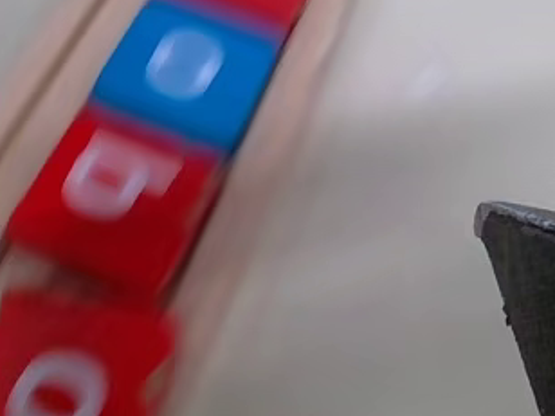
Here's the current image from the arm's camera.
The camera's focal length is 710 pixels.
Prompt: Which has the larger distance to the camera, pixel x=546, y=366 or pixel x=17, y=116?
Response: Pixel x=17, y=116.

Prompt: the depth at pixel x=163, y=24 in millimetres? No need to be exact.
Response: 145 mm.

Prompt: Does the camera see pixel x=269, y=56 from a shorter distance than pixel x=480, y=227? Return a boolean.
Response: False

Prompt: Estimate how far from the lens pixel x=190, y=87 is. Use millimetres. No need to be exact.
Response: 140 mm.

